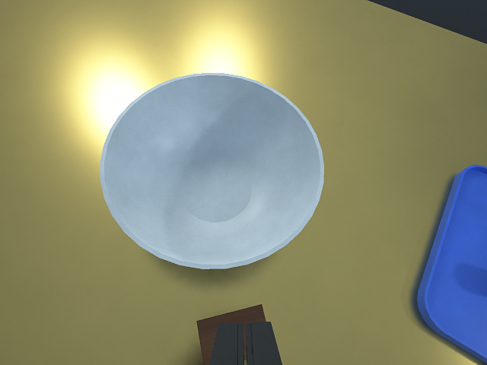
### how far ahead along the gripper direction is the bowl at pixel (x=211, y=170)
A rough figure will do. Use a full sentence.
To be level with the bowl, the gripper must still advance 0.19 m.

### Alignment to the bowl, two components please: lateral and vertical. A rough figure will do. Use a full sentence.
Pointing the fingers straight at the bowl calls for a shift of 0.03 m to the left and 0.05 m up.

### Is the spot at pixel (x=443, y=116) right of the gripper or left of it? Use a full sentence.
Horizontally, the spot at pixel (x=443, y=116) is offset from the gripper to the right.

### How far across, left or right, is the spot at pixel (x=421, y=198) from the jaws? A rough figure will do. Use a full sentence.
In the left-right direction, the spot at pixel (x=421, y=198) is displaced from the claw by 0.18 m to the right.

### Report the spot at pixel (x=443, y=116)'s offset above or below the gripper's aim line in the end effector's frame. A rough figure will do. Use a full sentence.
The end-effector-frame vertical offset from the gripper line to the spot at pixel (x=443, y=116) comes out to 0.11 m up.

